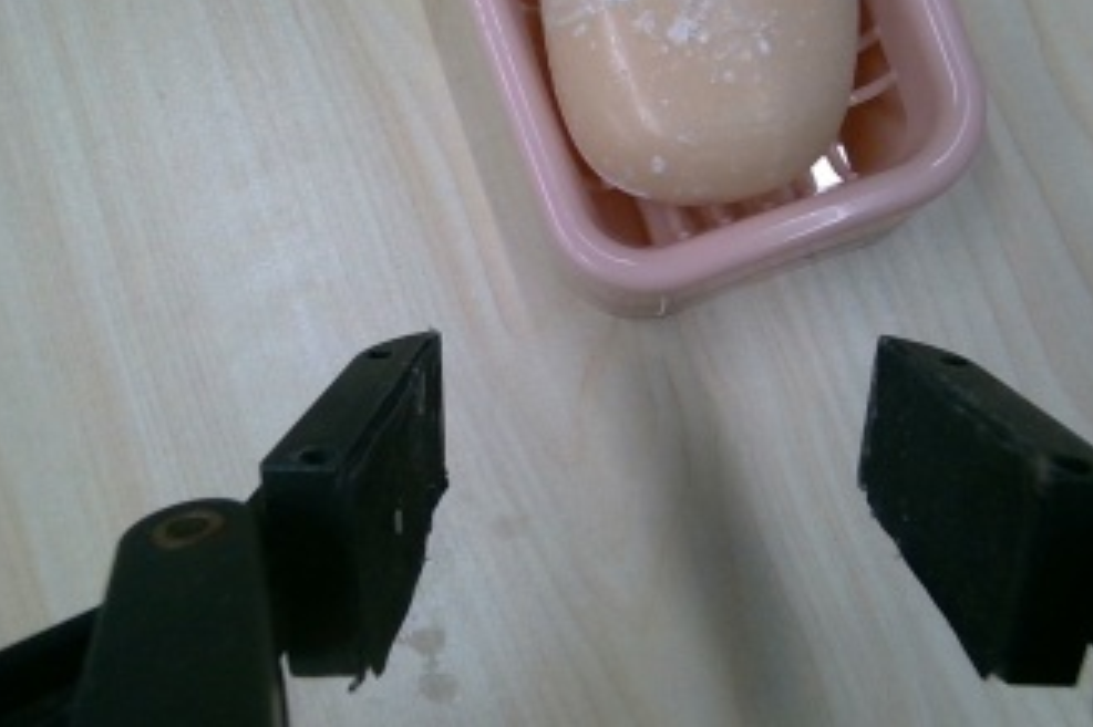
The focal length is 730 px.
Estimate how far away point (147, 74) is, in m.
0.177
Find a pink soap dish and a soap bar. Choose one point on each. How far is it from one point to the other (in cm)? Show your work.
Pink soap dish: pixel (656, 253), depth ≈ 13.4 cm
Soap bar: pixel (699, 21), depth ≈ 12.3 cm
Difference across the image ≈ 3.9 cm
Depth difference = 13.4 - 12.3 = 1.1 cm
Total distance = √(difference across the image² + depth difference²) = √(3.9² + 1.1²) = 4.1 cm
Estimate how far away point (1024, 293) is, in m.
0.160
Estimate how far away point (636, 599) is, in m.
0.160
